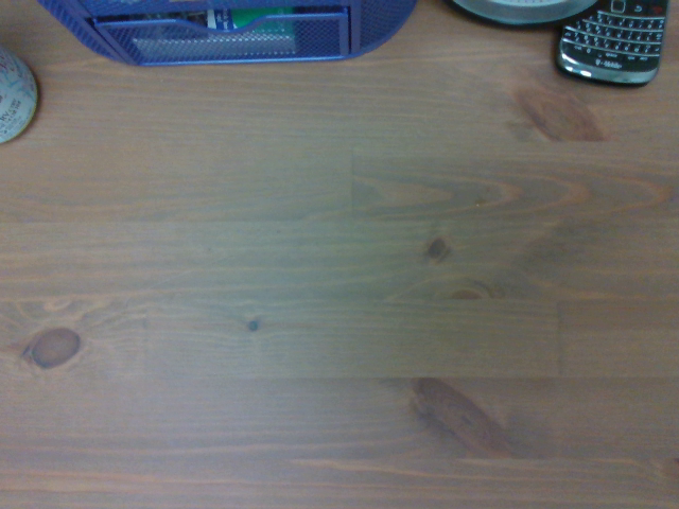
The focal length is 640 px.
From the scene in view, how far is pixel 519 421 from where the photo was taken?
1.197 feet

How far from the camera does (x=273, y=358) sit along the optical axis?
0.37 metres

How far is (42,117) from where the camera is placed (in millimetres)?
382

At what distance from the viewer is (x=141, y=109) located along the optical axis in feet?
1.25

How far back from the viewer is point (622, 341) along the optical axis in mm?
368

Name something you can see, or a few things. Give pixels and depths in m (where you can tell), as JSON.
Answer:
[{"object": "blue organizer tray", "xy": [245, 32], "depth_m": 0.352}, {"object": "phone", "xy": [619, 41], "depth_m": 0.368}, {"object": "can", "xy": [14, 95]}]

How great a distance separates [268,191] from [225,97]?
2.46 inches

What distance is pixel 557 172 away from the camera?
37.7cm

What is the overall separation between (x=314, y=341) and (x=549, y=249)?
146 mm

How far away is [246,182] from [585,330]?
8.38 inches

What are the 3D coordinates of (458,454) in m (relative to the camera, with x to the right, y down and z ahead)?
(0.067, 0.112, 0.364)

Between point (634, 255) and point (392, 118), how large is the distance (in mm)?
161

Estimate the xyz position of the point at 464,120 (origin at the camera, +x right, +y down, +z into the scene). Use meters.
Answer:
(0.074, -0.080, 0.379)

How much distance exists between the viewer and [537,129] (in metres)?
0.38

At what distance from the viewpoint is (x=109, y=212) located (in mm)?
378
